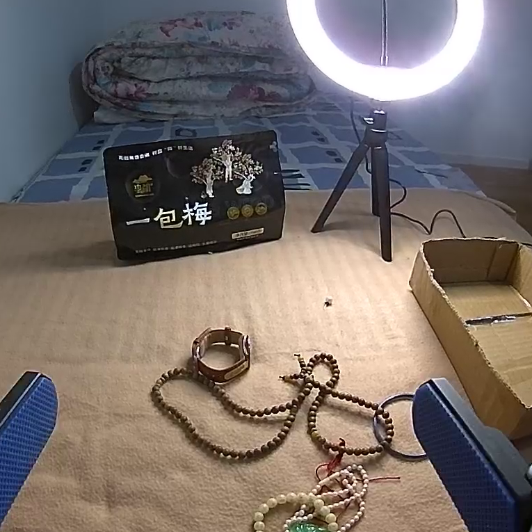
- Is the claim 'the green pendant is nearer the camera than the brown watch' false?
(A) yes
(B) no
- B
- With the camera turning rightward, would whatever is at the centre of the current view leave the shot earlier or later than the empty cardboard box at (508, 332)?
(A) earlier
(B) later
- A
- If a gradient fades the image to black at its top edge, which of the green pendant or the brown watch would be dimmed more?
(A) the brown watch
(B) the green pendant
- A
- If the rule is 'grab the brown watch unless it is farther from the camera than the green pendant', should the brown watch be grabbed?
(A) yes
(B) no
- B
